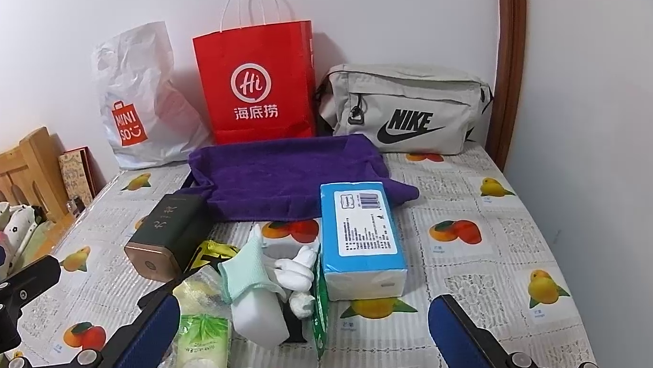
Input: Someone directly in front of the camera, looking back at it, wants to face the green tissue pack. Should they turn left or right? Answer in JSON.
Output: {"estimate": "right"}
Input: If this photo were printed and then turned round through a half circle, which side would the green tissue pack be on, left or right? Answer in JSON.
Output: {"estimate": "right"}
